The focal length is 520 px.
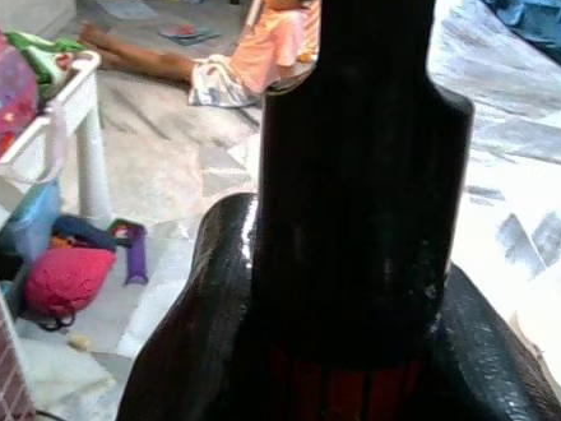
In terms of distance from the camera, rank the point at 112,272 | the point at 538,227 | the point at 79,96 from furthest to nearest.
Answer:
the point at 538,227 → the point at 112,272 → the point at 79,96

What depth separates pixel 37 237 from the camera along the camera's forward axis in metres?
1.007

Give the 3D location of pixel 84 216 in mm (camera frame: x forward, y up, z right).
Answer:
(1127, -12, -426)

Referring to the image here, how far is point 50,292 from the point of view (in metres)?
0.950

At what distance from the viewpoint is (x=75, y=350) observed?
0.938 meters

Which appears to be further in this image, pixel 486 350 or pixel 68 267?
pixel 68 267

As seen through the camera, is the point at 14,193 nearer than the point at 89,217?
Yes

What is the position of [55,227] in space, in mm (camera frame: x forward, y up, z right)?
(1084, -36, -472)

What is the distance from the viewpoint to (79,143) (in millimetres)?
1015

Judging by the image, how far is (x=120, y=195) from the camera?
4.184 ft

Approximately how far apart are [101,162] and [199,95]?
2.115 feet

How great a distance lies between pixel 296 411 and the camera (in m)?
0.062

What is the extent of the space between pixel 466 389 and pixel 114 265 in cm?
111.1

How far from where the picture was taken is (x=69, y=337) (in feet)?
3.128

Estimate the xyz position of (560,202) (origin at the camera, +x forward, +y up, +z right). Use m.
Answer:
(1.492, 0.024, 0.813)

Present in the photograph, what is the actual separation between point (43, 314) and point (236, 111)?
912 mm

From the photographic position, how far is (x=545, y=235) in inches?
53.78

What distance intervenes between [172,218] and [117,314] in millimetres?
300

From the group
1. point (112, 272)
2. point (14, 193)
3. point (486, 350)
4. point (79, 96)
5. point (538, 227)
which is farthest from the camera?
point (538, 227)

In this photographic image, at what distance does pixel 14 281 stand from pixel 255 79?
960mm

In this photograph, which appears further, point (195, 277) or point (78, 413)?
point (78, 413)

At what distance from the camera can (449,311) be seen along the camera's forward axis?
6.3 cm

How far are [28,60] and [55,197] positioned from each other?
1.065 ft
